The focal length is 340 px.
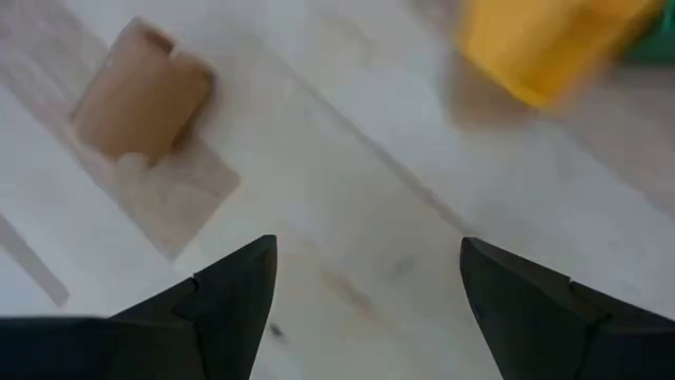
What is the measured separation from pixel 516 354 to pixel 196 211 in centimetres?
12.1

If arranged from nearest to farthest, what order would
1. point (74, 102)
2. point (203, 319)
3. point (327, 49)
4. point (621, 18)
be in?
point (203, 319), point (621, 18), point (327, 49), point (74, 102)

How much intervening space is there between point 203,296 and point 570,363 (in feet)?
0.230

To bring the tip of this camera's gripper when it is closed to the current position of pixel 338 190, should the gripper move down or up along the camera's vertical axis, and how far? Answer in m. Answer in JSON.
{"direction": "up", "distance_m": 0.019}

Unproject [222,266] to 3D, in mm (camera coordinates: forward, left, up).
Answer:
(81, 27, -18)

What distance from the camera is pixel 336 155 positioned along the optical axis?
13.0cm

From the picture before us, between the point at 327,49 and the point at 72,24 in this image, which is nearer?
the point at 327,49

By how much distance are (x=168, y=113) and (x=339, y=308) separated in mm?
98

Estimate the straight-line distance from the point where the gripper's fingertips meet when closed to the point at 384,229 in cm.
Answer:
1.9

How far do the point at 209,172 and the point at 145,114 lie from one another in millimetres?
31

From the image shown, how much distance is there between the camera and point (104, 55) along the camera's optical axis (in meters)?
0.151

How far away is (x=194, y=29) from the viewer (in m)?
0.142

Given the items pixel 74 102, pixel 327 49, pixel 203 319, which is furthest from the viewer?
pixel 74 102

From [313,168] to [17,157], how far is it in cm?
14.5

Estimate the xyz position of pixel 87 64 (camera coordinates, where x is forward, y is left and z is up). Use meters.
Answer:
(0.153, 0.113, 0.057)

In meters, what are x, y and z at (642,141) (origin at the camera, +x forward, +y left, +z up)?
(0.110, -0.100, 0.016)

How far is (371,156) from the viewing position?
0.418 ft

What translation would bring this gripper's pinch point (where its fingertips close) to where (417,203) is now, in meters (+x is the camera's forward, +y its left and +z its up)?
(0.015, -0.018, 0.014)

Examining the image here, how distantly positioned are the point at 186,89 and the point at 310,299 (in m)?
0.093

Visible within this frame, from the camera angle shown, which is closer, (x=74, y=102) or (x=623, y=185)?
(x=623, y=185)

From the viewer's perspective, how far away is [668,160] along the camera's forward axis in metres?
0.109

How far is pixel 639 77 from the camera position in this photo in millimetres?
111

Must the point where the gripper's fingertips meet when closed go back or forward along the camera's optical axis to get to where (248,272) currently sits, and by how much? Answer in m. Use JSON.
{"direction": "back", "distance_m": 0.029}

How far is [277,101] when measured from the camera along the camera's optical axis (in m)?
0.135

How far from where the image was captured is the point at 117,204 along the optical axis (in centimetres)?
14.8

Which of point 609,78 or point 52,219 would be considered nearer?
point 609,78

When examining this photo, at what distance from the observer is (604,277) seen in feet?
0.367
